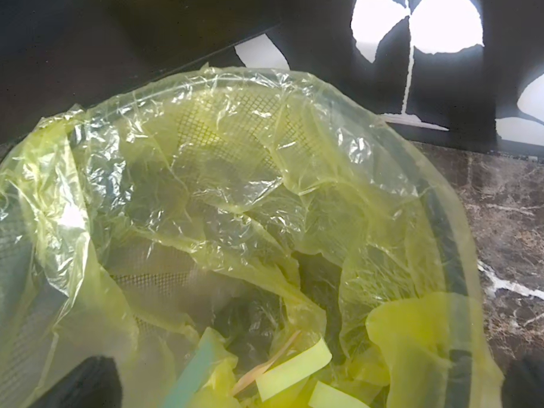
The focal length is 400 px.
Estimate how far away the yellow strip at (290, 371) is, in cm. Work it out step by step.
Actual span ≈ 6.6 cm
Edge pixels: (258, 391), (328, 349)
Span in the image = √((328 - 258)² + (391 - 349)²) = 82 px
Depth = focal length · actual span / span in the image = 400 · 6.6 / 82 = 32.2 cm
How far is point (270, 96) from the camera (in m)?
0.229
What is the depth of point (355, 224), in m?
0.250
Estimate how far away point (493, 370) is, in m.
0.144
